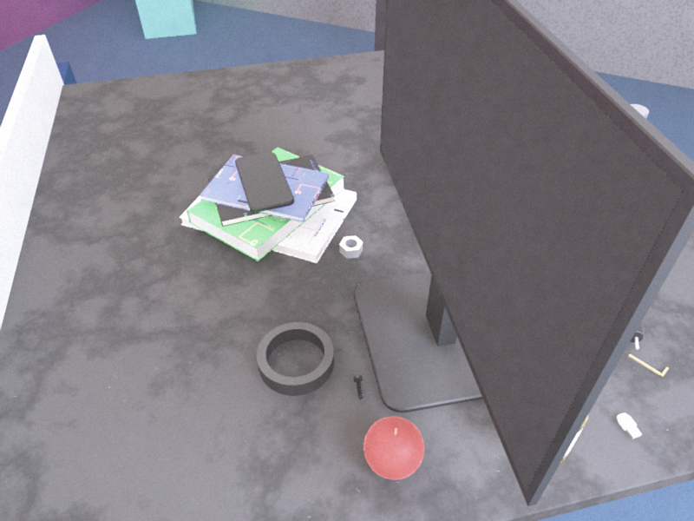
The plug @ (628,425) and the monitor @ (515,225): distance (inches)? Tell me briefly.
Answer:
14.9 inches
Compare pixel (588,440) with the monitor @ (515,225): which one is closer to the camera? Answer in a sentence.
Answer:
The monitor @ (515,225) is closer to the camera.
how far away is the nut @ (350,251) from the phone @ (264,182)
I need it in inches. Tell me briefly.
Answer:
Close to 7.1 inches.
